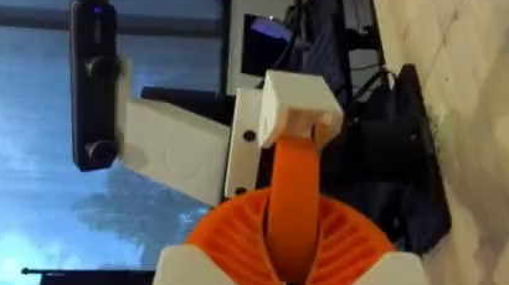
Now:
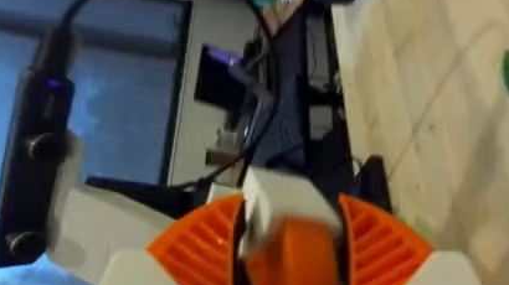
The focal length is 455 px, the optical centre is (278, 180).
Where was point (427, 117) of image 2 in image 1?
[452, 12]
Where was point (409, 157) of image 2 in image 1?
[438, 57]
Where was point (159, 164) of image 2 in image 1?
hidden
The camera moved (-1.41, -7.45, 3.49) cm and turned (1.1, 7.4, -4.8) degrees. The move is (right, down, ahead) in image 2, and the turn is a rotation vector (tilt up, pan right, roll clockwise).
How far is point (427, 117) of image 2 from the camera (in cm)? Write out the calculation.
Match in image 1: (452, 12)
Lens distortion: small
Corrected for the turn = (452, 12) rotated by (-1.1, -7.4, 4.8) degrees = (399, 40)
Disparity in y = 40 - 117 = -77 px
Pixels from centre = 40 - 180 = -140 px
Depth = (focal length × move down - pixels from centre × move ahead) / disparity = (455 × (-7.45) - (-140) × 3.49) / (-77) = (-3389.75 - (-488.6)) / (-77) = -2901.15 / (-77) = 37.7 cm
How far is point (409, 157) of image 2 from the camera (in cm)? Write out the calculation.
Match in image 1: (438, 57)
Lens distortion: small
Corrected for the turn = (438, 57) rotated by (-1.1, -7.4, 4.8) degrees = (383, 81)
Disparity in y = 81 - 157 = -76 px
Pixels from centre = 81 - 180 = -99 px
Depth = (focal length × move down - pixels from centre × move ahead) / disparity = (455 × (-7.45) - (-99) × 3.49) / (-76) = (-3389.75 - (-345.51)) / (-76) = -3044.24 / (-76) = 40.1 cm
